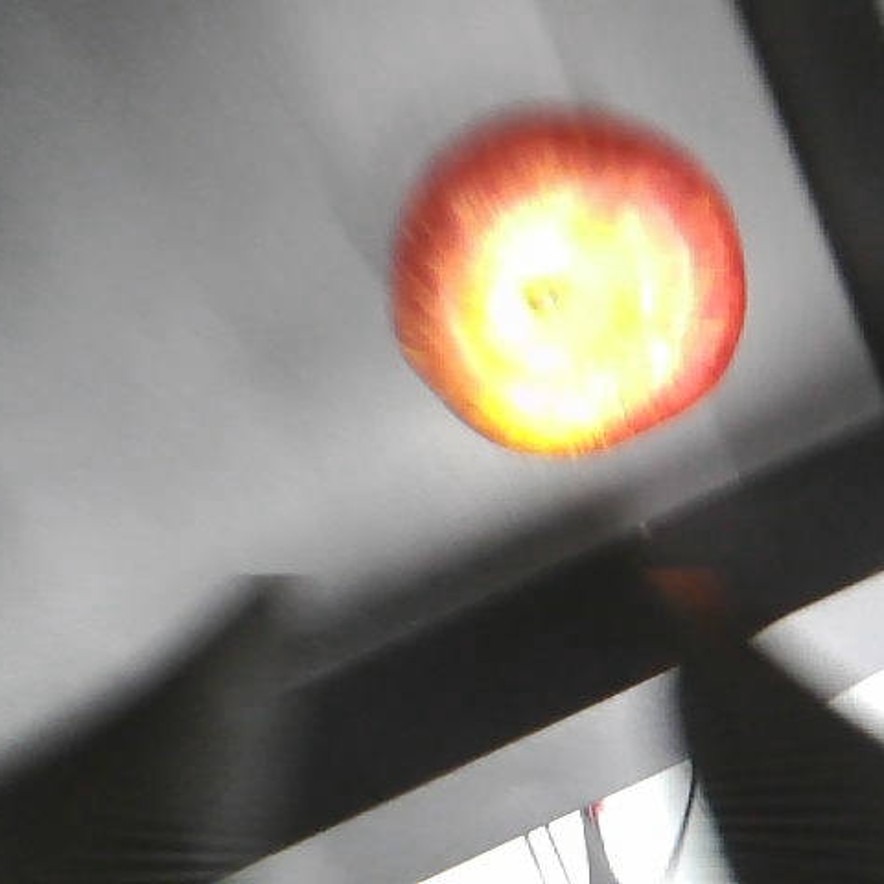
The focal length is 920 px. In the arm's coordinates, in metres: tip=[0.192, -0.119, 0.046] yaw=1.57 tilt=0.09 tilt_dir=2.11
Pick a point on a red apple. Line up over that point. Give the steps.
Red apple: at (571, 277)
Where the gripper would land: (425, 384)
Error right in the image ≈ 0.022 m
Error up in the image ≈ 0.039 m
Image right, in the arm's axes = (cos(yaw), sin(yaw)) = (cos(1.57), sin(1.57)) = (0.001, 1.000)
Image up, in the arm's axes = (-sin(yaw), cos(yaw)) = (-1.000, 0.001)
Move = error right · image right + error up · image up = 0.022 · (0.001, 1.000) + 0.039 · (-1.000, 0.001) = (-0.039, 0.022) m
New position = tip + move = (0.192, -0.119) + (-0.039, 0.022) = (0.153, -0.097) m
Distance to move = √((-0.039)² + 0.022²) = 0.045 m
Lined up before moving (within 0.02 m)? 0.045 ≥ 0.02, so no
